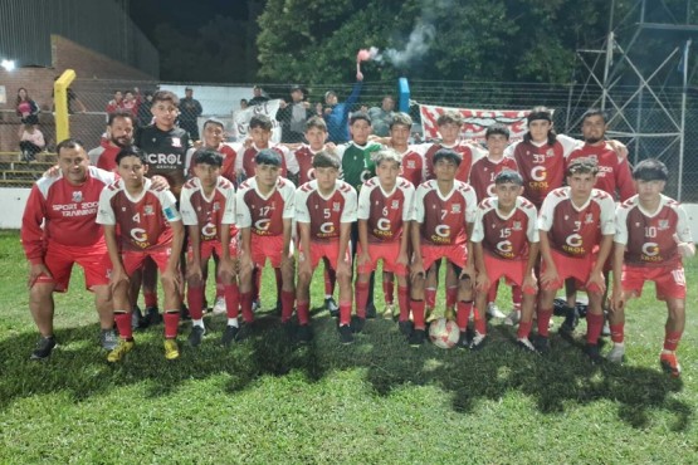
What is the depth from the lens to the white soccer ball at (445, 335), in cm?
463.7
